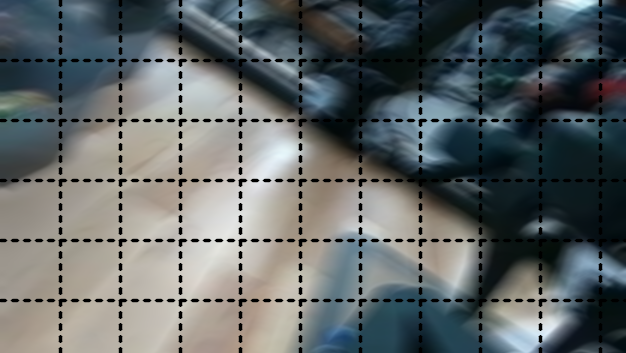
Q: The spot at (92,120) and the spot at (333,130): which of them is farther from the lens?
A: The spot at (333,130), I'd say.
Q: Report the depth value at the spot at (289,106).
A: It's about 79.0 cm away.
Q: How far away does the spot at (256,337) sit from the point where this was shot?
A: Roughly 34.3 cm from the viewpoint.
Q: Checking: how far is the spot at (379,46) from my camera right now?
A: That's 69.0 cm.
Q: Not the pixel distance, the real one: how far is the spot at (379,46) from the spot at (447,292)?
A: I get 32.7 cm.
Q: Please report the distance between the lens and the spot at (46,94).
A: The depth is 41.1 cm.
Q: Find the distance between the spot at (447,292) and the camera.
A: Roughly 54.6 cm from the viewpoint.
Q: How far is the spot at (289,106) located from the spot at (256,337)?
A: That's roughly 49.3 cm.
